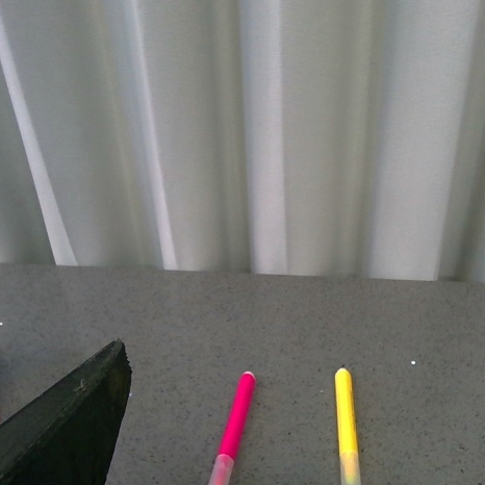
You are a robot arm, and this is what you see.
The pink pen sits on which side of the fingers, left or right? left
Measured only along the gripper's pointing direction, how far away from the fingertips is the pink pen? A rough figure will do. 15 centimetres
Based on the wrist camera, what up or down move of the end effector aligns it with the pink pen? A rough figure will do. down 25 centimetres
